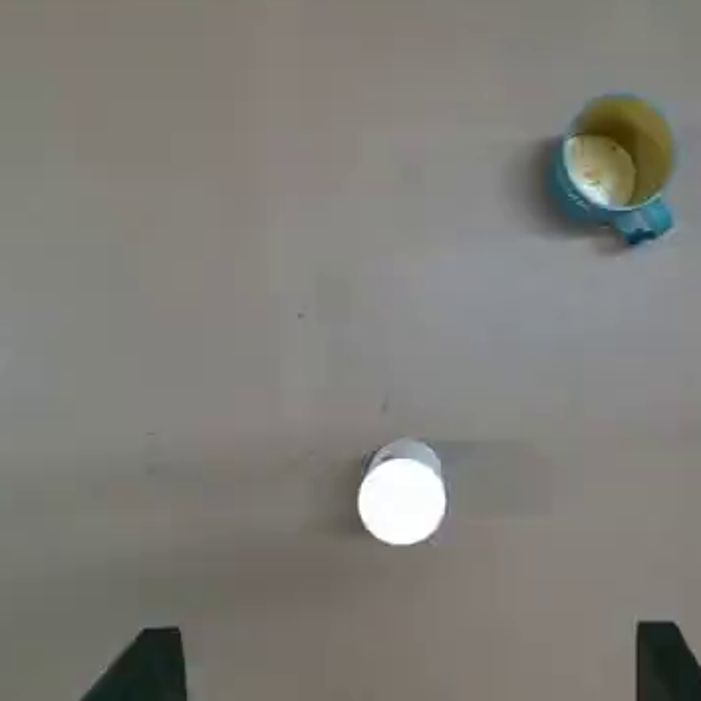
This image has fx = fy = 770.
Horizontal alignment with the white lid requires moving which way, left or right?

Left.

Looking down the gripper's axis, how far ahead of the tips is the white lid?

About 13.6 inches.

